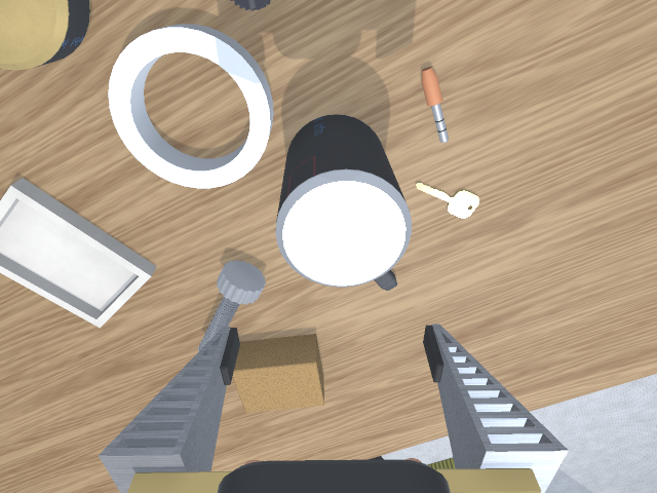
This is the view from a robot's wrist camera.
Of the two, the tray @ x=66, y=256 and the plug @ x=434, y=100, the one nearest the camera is the plug.
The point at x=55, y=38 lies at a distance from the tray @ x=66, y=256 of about 18.5 centimetres.
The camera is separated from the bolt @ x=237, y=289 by 32.4 centimetres.
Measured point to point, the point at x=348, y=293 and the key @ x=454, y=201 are 12.7 centimetres apart.
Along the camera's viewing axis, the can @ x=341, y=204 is 20.5 centimetres out.
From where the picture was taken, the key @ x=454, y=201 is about 32.6 centimetres away.
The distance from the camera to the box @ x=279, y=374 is 38.2 centimetres.
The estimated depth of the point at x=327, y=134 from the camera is 24.8 centimetres.
